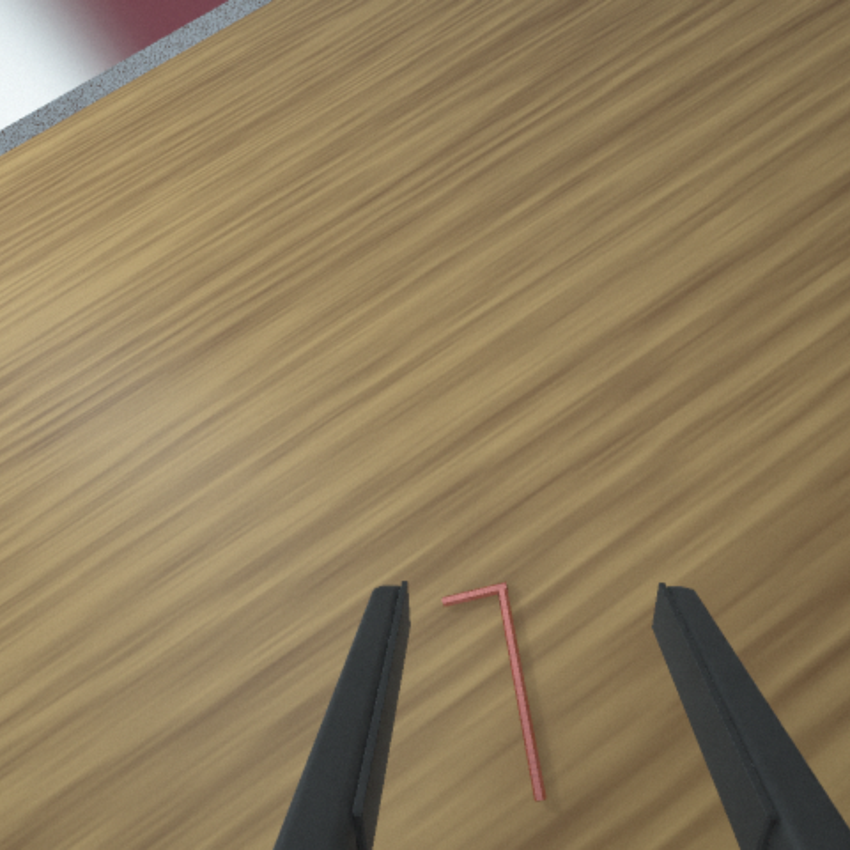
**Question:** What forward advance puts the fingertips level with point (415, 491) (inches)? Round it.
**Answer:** about 4 in

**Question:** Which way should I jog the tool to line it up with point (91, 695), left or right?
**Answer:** left

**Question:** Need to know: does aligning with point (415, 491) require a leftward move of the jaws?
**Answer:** yes

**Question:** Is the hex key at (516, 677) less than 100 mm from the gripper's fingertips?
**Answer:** yes

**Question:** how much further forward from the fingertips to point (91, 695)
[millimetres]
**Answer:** about 62 mm

